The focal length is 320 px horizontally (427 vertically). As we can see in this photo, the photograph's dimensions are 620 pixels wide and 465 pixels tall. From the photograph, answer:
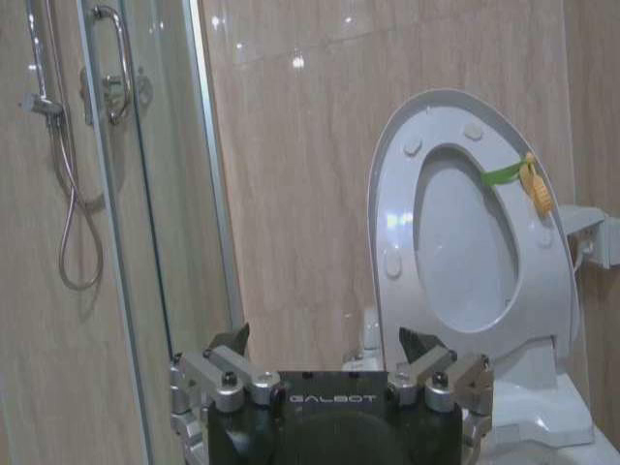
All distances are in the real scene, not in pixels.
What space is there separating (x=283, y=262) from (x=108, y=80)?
59.7 cm

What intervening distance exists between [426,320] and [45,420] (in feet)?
4.275

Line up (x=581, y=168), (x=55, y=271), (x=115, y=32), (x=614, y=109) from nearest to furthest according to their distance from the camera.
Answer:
(x=115, y=32)
(x=614, y=109)
(x=581, y=168)
(x=55, y=271)

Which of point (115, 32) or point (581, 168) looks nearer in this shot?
point (115, 32)

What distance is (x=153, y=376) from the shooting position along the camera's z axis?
64.8cm

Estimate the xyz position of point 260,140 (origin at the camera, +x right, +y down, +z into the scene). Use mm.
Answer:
(-161, -230, 1014)

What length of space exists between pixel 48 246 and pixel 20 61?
486 mm

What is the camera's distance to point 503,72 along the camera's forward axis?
947mm

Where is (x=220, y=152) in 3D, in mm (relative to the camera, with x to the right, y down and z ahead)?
(-290, -202, 1016)

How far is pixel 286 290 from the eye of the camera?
103.4cm

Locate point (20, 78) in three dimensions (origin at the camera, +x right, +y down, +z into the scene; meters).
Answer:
(-0.996, -0.406, 1.085)

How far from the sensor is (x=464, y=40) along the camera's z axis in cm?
94.6

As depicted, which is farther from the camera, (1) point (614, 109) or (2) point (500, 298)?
(1) point (614, 109)

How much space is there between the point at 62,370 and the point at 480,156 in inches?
54.58

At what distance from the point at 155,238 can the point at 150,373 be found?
221 mm

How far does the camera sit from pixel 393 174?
696 millimetres

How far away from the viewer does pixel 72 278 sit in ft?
3.543

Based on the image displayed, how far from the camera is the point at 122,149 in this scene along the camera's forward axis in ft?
2.151

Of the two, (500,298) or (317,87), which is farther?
(317,87)

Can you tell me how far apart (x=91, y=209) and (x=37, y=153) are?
244 mm

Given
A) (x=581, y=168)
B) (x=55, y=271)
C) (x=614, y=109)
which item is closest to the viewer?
(x=614, y=109)

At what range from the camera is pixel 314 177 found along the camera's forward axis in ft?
3.307

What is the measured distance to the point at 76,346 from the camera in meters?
1.084
